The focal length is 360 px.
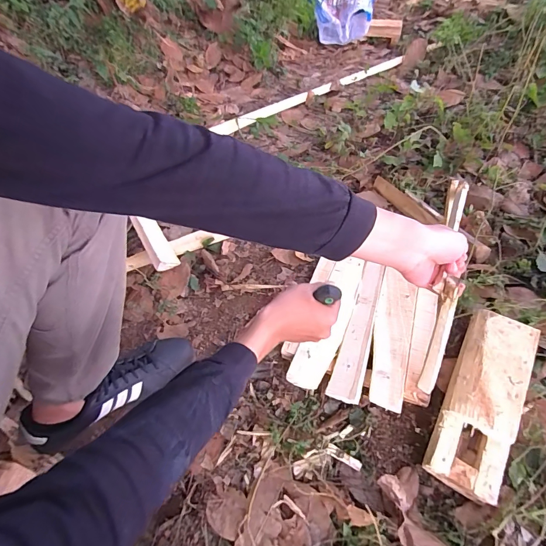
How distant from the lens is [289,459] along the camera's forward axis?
0.57 meters

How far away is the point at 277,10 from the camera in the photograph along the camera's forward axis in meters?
1.53

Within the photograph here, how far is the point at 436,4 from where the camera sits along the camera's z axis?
5.116ft

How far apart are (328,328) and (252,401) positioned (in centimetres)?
24.3

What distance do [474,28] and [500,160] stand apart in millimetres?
806

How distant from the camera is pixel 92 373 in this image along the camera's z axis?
1.764ft

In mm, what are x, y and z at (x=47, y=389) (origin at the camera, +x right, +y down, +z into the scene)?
(-307, 158, 516)

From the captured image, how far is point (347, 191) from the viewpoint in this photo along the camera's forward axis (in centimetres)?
34.1

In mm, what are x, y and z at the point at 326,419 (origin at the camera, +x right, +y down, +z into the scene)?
(91, 243, 604)

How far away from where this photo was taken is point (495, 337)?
55.4 centimetres

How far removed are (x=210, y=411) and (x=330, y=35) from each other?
1.67 meters

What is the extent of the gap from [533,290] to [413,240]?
1.534 feet

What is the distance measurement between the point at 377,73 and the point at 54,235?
1366mm

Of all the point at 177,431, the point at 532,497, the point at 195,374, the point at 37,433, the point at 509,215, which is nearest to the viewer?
the point at 177,431

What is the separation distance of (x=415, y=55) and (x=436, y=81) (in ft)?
0.70

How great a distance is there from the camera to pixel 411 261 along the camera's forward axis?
375 mm

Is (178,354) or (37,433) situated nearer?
(37,433)

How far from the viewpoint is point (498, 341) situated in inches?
21.65

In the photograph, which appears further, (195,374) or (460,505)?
(460,505)

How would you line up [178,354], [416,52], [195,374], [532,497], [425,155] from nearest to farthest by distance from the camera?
1. [195,374]
2. [532,497]
3. [178,354]
4. [425,155]
5. [416,52]

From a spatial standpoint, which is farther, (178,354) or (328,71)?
(328,71)

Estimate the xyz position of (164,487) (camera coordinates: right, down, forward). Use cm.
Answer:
(-9.3, 18.6, 32.7)

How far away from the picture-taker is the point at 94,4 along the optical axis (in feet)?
4.46
